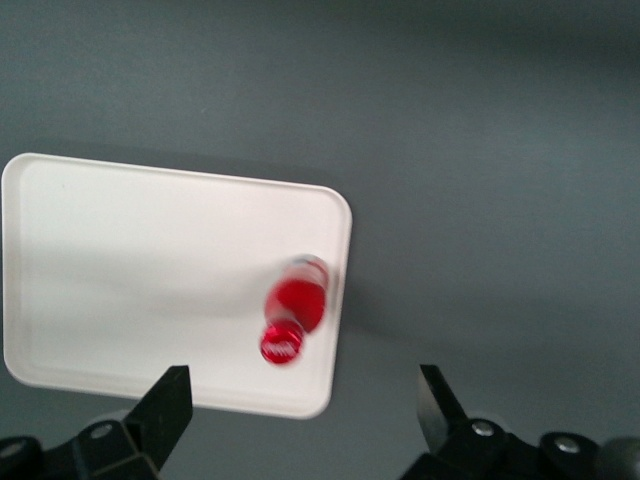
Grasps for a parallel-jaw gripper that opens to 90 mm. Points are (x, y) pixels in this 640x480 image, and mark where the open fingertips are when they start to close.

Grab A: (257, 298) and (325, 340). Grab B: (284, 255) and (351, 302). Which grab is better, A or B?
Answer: A

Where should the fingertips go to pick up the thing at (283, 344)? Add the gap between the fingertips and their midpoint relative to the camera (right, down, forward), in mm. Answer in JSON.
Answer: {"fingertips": [[273, 280], [318, 367]], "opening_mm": 75, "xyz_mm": [-21, 63, 284]}

